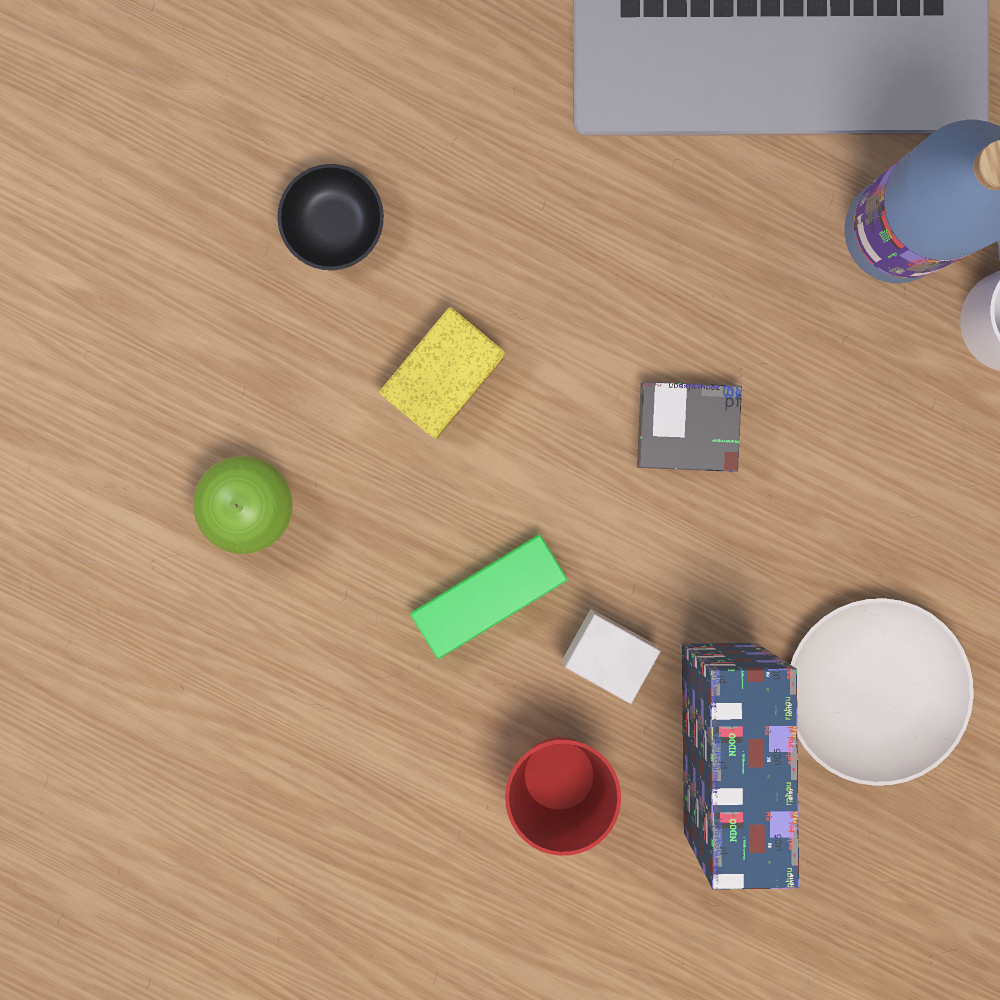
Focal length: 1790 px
Not the pixel distance, the real one: how far is the sponge located at [442, 373] from the surface at [648, 103]? ~0.28 metres
Distance from camera to the sponge located at [442, 373]: does it exceed 0.7 metres? Answer yes or no. yes
Give the depth of the box located at [689, 426] relative to the camera. 1.45 metres, roughly.
Seen from the camera, which is farther off, the surface at [761, 839] or the surface at [524, 683]? The surface at [524, 683] is farther.
How far apart are the box located at [689, 426] and the cup located at [563, 797] in real space, point to point? Somewhere around 0.32 metres.
